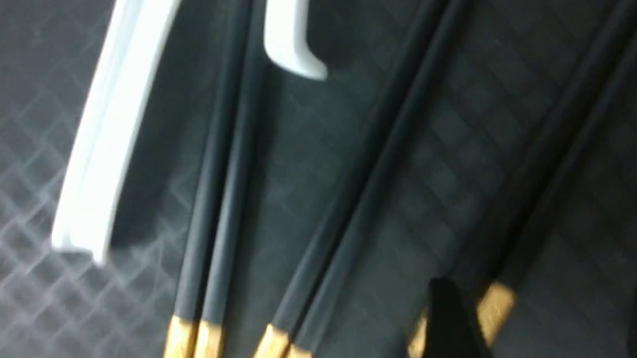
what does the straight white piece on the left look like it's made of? it looks like smooth white plastic, though it's too blurry to be certain.
Please tell me the depth of the spot at pixel (193, 172) as seen from the camera. In inches, please. A rough figure will do. Around 6 inches.
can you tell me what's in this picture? a blurry close-up of dark sticks with gold ends lying in pairs on a dark textured surface, with a couple of white pieces near the top and left.
Estimate depth: the spot at pixel (492, 27). In inches, please. A rough figure will do. 5 inches from the camera.
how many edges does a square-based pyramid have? eight edges
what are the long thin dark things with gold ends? pairs of chopsticks, it looks like
Given 10 inches, is the chopsticks @ (573, 140) nearer the camera than that? Yes.
